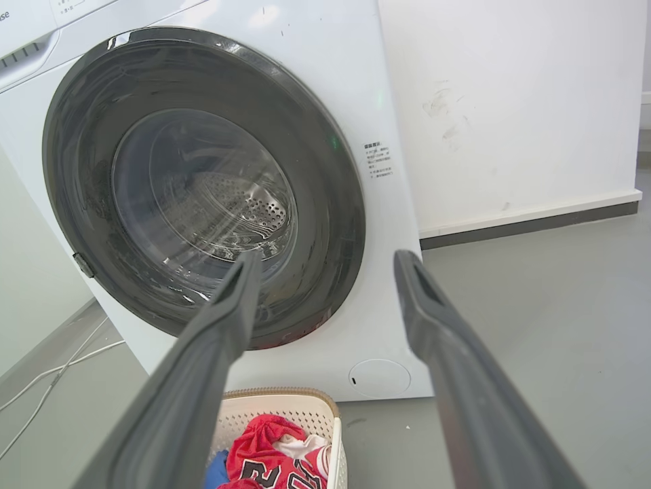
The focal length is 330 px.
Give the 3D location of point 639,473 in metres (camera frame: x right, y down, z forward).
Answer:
(0.458, 0.334, 0.464)

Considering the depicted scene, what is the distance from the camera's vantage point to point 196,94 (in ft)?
1.319

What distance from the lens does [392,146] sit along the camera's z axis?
16.54 inches

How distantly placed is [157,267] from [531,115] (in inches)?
39.59

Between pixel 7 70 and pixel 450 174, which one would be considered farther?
pixel 450 174

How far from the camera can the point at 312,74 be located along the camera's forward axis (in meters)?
0.394

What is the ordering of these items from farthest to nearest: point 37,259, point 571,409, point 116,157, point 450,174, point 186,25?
1. point 37,259
2. point 450,174
3. point 571,409
4. point 116,157
5. point 186,25

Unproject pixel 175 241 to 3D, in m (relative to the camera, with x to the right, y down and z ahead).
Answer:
(-0.273, -0.006, 0.602)

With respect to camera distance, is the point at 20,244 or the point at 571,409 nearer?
the point at 571,409

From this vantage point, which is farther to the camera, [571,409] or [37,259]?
[37,259]

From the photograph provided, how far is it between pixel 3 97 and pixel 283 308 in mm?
520

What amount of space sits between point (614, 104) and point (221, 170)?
3.392 feet

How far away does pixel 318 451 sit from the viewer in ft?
1.813

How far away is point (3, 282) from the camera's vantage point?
106.8cm

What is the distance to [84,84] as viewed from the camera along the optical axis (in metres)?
0.406

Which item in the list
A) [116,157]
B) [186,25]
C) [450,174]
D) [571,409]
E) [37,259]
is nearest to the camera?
[186,25]

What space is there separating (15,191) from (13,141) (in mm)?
893

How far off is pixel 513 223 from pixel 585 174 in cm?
23.7

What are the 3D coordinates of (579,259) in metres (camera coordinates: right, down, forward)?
(0.688, 0.039, 0.898)

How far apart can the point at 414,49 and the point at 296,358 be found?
2.709 ft

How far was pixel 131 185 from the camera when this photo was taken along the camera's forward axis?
544mm

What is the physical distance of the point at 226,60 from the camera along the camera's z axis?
35.7cm

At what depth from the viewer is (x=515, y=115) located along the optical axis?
3.004 feet
